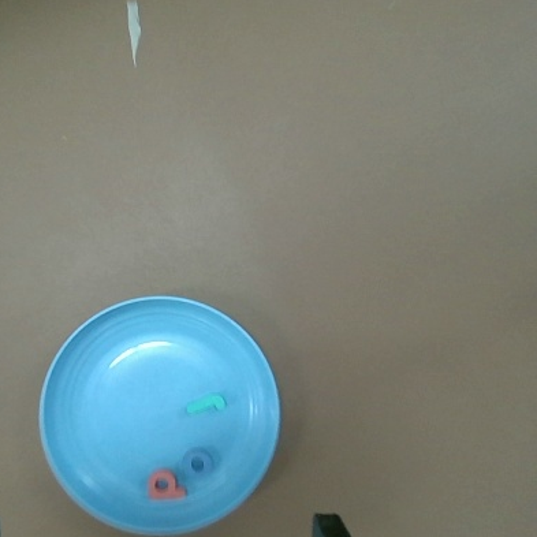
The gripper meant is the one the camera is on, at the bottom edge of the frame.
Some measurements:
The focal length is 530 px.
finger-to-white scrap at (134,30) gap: 434 mm
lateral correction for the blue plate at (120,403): left
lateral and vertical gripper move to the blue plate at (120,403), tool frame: left 51 mm, then down 30 mm
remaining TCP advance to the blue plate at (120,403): 290 mm
